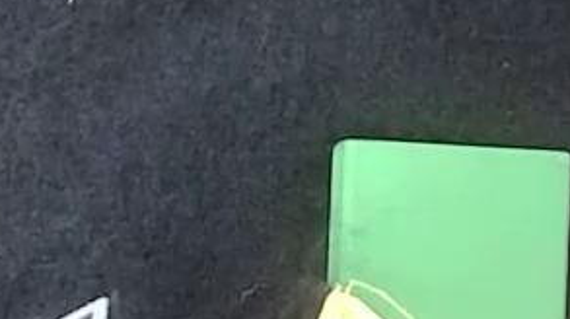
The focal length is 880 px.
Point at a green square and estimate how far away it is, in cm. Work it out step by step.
Pixel: (452, 255)
Opposite edges: (328, 255), (569, 264)
Apparent span = sqrt((569 - 328)^2 + (264 - 255)^2) = 241 px
True span: about 3.5 cm
Depth = focal length * true span / apparent span = 880 * 3.5 / 241 = 12.8 cm
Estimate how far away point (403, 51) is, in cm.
13.9
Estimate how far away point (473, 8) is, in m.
0.140
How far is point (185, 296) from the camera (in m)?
0.137
